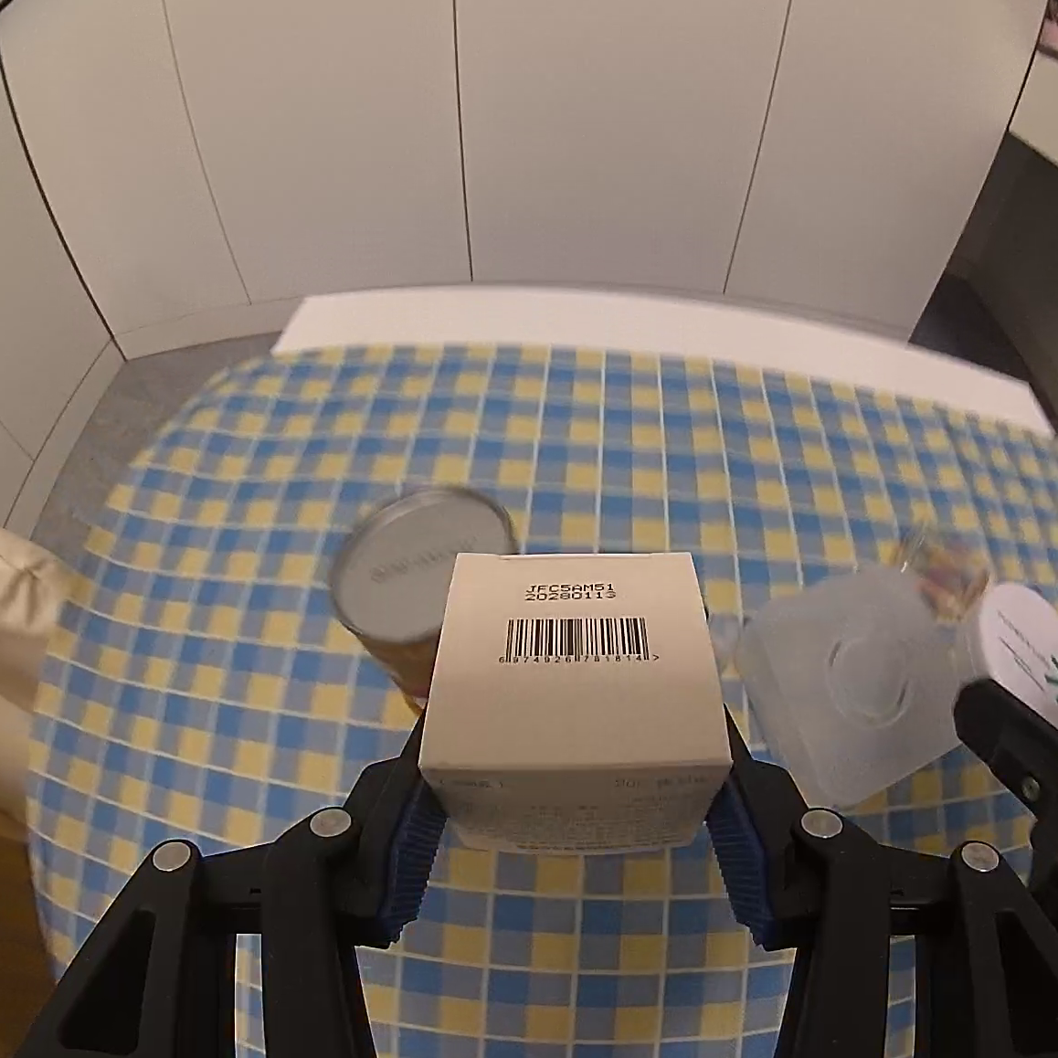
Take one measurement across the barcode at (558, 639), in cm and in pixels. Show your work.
True span ≈ 2.5 cm
Opposite edges: (507, 640), (647, 638)
Span in the image = sqrt((647 - 507)^2 + (640 - 638)^2) = 140 px
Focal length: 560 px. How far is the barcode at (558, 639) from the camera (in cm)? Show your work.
Distance = focal length * true span / span in the image = 560 * 2.5 / 140 = 10.0 cm
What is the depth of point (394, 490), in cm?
24.4
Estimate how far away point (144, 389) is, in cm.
91.3
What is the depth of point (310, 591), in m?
0.22
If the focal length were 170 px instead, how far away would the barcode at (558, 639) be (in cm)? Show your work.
Distance = focal length * true span / span in the image = 170 * 2.5 / 140 = 3.0 cm
